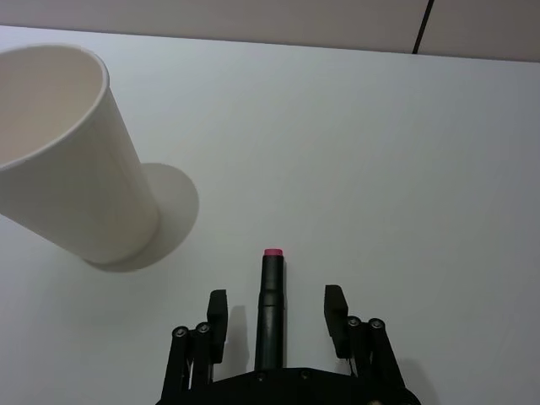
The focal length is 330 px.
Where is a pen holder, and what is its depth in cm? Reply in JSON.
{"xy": [68, 161], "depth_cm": 14.1}
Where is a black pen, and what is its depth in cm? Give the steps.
Location: (270, 291)
Edges: (258, 309), (284, 311)
Span in pixels = sqrt((284 - 258)^2 + (311 - 309)^2) = 26 px
Physical span: about 1.5 cm
Distance from the camera = focal length * physical span / span in pixels = 330 * 1.5 / 26 = 19.0 cm
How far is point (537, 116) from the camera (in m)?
0.277
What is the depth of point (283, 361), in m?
0.195
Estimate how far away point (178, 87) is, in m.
0.330
